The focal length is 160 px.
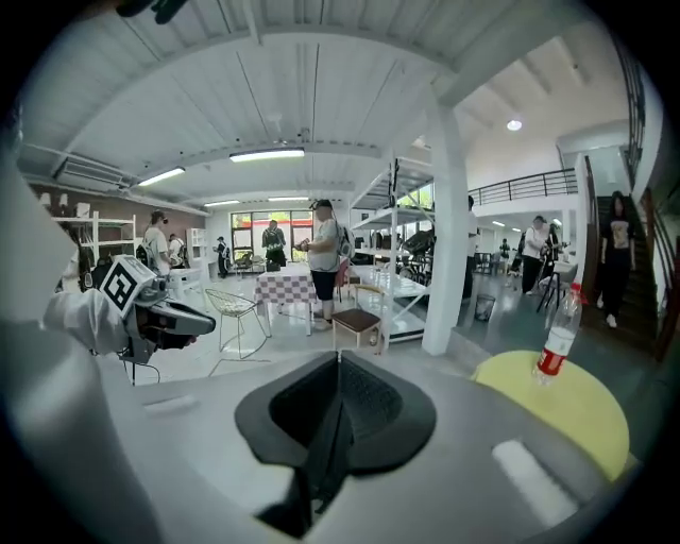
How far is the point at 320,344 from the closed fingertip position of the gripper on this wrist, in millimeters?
1808

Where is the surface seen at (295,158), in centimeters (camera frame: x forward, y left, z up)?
(273.0, 87.4, 223.5)

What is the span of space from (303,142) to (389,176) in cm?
176.9

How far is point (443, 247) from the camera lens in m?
1.299

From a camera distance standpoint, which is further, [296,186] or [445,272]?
[296,186]

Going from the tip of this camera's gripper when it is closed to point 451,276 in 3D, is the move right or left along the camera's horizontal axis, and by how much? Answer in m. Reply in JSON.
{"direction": "right", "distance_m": 1.015}

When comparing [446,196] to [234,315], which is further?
[234,315]

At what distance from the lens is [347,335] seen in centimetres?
193.3

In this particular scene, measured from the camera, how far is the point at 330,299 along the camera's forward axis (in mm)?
2012

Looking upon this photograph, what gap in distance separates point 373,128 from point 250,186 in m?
3.458

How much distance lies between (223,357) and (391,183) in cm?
238.9

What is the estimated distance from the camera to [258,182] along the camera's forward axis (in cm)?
356.2

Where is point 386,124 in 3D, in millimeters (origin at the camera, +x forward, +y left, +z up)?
(1784, -668, 2123)

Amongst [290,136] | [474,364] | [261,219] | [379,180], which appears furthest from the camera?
[261,219]

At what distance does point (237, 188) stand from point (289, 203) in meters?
1.550

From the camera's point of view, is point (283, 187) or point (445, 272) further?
point (283, 187)

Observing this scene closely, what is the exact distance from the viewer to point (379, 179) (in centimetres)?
163.2

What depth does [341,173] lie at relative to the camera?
3523 mm

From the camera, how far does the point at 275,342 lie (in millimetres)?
1715

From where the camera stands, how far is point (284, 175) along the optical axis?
3413mm

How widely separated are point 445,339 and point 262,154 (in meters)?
3.360

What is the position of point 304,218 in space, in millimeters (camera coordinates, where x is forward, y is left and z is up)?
(4616, 1072, 1600)

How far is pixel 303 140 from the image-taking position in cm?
217.6

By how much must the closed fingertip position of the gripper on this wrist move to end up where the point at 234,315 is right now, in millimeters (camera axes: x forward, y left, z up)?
(1253, 1018, -370)

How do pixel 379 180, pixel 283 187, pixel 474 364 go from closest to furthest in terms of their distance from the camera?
pixel 474 364 < pixel 379 180 < pixel 283 187

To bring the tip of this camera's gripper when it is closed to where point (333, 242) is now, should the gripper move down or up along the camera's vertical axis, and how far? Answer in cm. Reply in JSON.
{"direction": "up", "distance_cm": 38.4}

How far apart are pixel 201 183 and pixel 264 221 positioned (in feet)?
6.805
